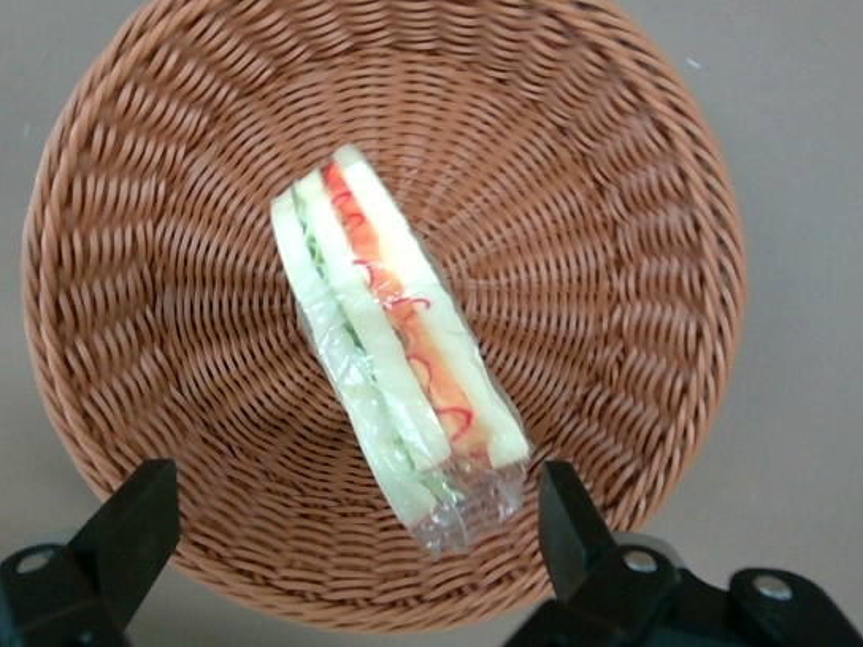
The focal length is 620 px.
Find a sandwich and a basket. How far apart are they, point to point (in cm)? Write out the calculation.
Sandwich: pixel (391, 346), depth ≈ 20.5 cm
Basket: pixel (197, 122), depth ≈ 27.4 cm
Gap in the image plane ≈ 12.7 cm
Depth gap = 27.4 - 20.5 = 6.9 cm
Straight-line distance = √(gap in the image plane² + depth gap²) = √(12.7² + 6.9²) = 14.5 cm
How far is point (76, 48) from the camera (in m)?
0.285
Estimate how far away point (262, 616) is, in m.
0.325
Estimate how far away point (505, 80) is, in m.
0.277
